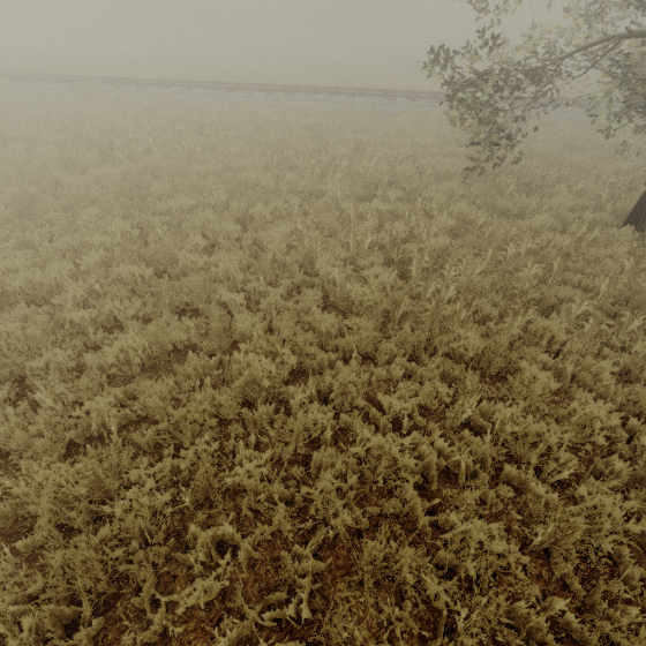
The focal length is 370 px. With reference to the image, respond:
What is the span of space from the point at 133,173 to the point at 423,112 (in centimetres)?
1485

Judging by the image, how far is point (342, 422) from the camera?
15.2ft

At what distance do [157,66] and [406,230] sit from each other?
1185 inches

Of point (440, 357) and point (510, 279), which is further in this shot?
point (510, 279)

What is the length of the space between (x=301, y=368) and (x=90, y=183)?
8.66 meters

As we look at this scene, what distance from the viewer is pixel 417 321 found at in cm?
598

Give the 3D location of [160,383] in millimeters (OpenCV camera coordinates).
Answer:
(-2166, 815, 4852)

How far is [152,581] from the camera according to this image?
3200 mm

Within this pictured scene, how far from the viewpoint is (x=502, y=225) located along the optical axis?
784 cm

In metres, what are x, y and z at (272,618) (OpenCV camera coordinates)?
(-0.44, 2.57, 3.13)

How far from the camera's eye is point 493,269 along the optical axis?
24.0 feet

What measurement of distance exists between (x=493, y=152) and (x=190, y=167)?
334 inches

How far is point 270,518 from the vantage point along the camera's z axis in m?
3.79

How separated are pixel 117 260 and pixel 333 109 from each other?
15.9 m

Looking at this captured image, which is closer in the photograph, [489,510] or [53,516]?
[53,516]

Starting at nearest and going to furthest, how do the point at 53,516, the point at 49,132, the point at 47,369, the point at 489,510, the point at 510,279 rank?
the point at 53,516, the point at 489,510, the point at 47,369, the point at 510,279, the point at 49,132

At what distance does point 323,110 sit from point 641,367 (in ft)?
57.5

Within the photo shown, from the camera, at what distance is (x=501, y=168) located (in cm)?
1174

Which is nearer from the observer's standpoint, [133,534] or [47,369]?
[133,534]

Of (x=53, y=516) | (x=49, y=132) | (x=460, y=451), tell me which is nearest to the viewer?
(x=53, y=516)

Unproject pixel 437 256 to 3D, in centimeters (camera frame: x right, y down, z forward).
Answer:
(244, -140, 798)

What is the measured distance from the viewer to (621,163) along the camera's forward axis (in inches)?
477
